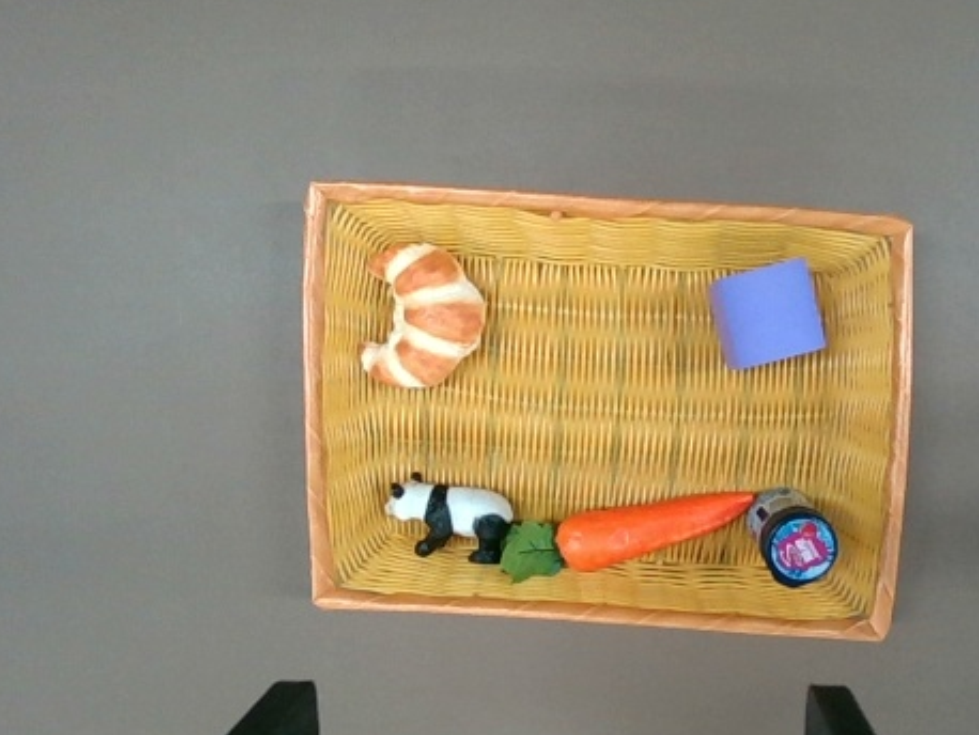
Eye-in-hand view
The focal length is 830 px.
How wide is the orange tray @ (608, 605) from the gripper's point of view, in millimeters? 278 mm
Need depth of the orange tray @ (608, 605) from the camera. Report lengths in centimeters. 56.3 cm
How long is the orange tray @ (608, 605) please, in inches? 15.7 in
